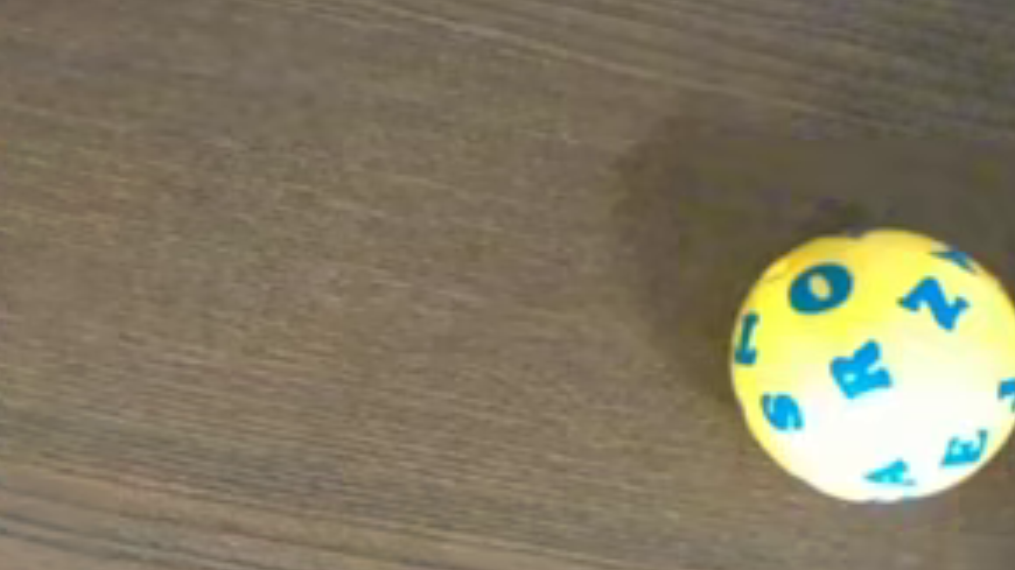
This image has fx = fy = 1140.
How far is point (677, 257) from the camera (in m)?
0.32
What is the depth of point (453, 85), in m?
0.33
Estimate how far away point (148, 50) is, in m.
0.34
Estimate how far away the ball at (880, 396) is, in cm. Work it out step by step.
Physical span ≈ 6.1 cm
Edge pixels: (880, 232), (880, 498)
Apparent span = 498 − 232 = 266 px
Depth = focal length × physical span / apparent span = 1140 × 6.1 / 266 = 26.1 cm
